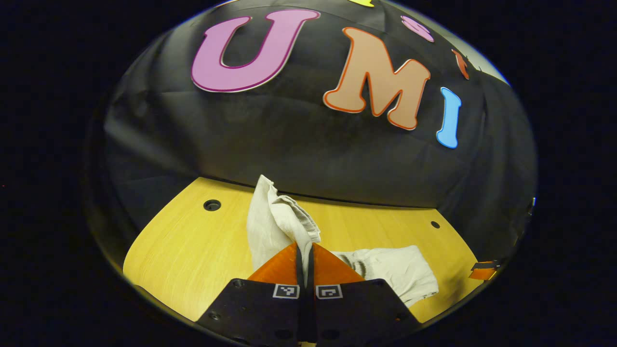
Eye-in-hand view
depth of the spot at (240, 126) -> The camera is 332 millimetres from the spot at (240, 126).
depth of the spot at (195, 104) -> The camera is 271 millimetres from the spot at (195, 104).
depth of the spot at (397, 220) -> The camera is 472 millimetres from the spot at (397, 220).
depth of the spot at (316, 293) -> The camera is 58 millimetres from the spot at (316, 293).
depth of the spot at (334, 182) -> The camera is 461 millimetres from the spot at (334, 182).
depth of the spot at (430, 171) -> The camera is 469 millimetres from the spot at (430, 171).
